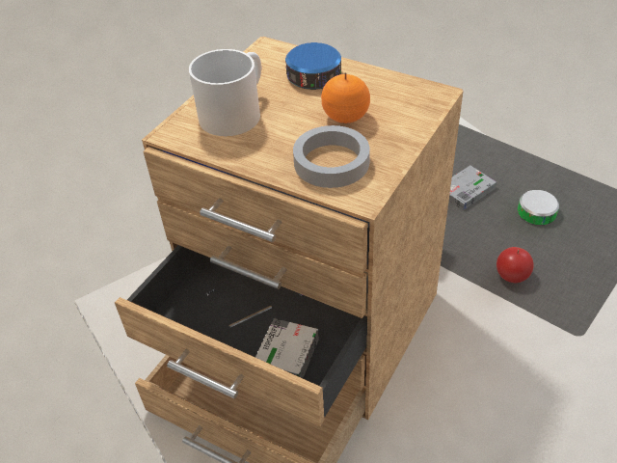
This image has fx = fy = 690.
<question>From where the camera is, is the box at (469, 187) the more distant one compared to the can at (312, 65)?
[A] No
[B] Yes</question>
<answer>[B] Yes</answer>
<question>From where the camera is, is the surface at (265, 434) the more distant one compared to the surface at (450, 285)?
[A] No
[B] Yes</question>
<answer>[A] No</answer>
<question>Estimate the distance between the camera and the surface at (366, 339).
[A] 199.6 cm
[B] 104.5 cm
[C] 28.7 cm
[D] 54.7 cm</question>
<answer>[B] 104.5 cm</answer>
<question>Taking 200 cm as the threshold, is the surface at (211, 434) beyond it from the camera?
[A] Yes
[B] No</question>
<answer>[B] No</answer>
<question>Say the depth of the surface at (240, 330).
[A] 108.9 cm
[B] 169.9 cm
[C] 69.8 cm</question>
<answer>[A] 108.9 cm</answer>
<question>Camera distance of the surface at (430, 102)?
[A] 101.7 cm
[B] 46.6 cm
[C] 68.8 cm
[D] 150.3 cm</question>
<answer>[A] 101.7 cm</answer>
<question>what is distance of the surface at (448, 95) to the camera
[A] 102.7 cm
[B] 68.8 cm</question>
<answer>[A] 102.7 cm</answer>
